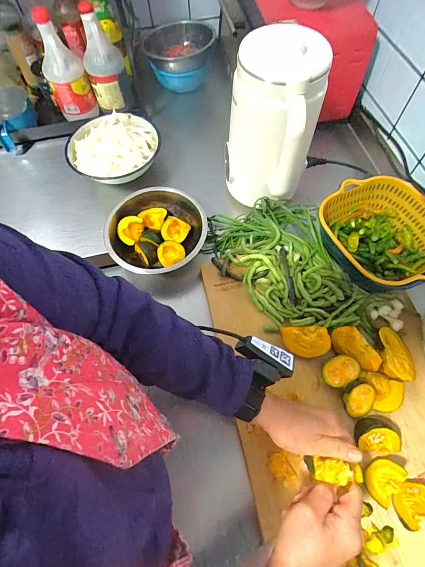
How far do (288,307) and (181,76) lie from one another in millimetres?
681

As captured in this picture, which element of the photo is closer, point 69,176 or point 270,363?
point 270,363

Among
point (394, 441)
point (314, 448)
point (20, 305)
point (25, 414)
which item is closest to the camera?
point (25, 414)

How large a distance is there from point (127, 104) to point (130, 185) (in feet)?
0.971

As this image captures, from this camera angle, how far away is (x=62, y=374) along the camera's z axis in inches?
7.71

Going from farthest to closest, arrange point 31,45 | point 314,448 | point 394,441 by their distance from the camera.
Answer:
point 31,45 > point 394,441 > point 314,448

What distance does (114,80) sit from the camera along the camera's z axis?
2.361 ft

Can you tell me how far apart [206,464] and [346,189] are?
53.9 centimetres

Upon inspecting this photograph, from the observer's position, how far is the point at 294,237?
581 mm

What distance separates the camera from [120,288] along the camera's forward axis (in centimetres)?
31.4

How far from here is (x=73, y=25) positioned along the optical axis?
28.93 inches

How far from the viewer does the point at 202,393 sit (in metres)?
0.343

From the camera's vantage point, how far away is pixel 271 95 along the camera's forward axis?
45.0 centimetres

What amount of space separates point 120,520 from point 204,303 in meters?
0.463

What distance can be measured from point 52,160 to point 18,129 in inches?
5.17

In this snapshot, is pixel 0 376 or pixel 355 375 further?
pixel 355 375

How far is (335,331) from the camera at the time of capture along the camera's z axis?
0.483m

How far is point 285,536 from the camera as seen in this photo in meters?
0.301

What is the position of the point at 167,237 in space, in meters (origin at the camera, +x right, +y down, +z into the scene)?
(-0.090, -0.092, 0.620)

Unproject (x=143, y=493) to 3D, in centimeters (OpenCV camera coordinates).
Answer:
(-4.7, 14.3, 21.2)

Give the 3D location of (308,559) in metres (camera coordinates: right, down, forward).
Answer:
(0.089, 0.256, 0.288)

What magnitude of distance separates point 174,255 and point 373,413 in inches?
16.76
